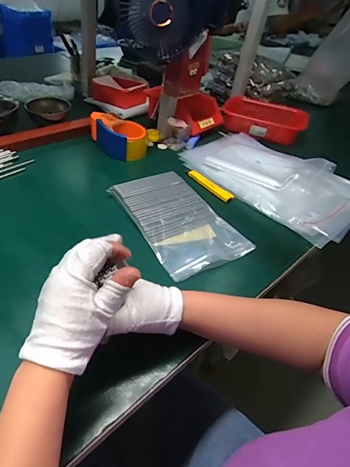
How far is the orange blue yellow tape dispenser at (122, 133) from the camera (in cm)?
77.8
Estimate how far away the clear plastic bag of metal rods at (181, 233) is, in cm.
58.3
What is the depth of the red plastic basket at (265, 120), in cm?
90.4
